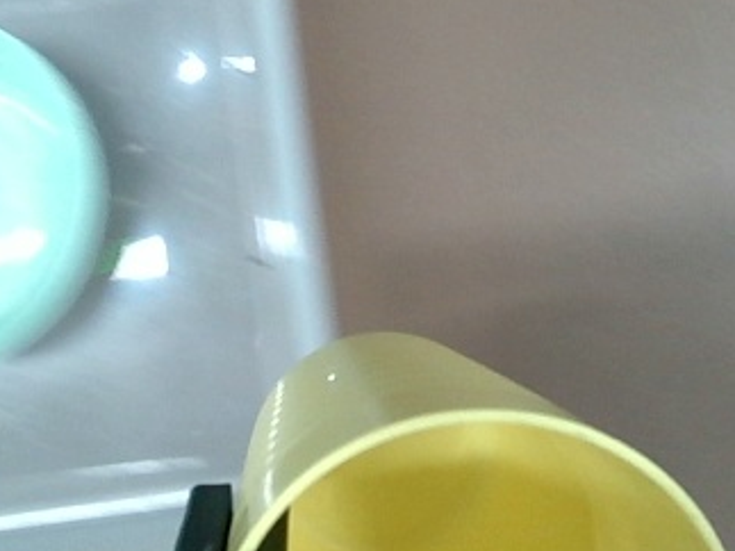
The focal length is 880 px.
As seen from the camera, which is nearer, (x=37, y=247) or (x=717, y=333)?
(x=37, y=247)

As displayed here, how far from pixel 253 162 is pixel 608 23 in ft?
0.468

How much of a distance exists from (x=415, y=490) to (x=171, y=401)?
14.0cm

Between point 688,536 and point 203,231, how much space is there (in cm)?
21.9

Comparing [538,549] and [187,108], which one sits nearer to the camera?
[538,549]

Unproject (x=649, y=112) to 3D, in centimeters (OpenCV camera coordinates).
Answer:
(10.4, -6.1, 33.7)

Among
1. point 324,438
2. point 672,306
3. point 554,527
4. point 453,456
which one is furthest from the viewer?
point 672,306

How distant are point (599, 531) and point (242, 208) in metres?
0.189

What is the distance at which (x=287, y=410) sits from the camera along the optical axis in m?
0.164

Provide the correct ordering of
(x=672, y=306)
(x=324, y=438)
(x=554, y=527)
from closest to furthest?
1. (x=324, y=438)
2. (x=554, y=527)
3. (x=672, y=306)

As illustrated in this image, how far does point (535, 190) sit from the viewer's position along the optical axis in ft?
1.092

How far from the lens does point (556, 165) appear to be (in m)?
0.333

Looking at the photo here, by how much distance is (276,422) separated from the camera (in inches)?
6.43

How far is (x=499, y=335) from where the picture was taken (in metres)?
0.332

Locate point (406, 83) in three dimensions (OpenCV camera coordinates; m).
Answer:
(0.014, -0.072, 0.328)

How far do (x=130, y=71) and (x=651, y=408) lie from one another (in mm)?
230

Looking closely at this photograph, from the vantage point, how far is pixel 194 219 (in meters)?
0.322

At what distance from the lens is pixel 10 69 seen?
0.995 ft

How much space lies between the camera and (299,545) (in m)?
0.204

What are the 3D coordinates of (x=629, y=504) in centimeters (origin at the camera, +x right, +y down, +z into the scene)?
(4.5, 3.9, 15.8)

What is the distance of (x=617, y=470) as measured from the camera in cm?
14.9

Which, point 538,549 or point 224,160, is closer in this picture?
point 538,549

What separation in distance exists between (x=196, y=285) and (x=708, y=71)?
0.207 metres
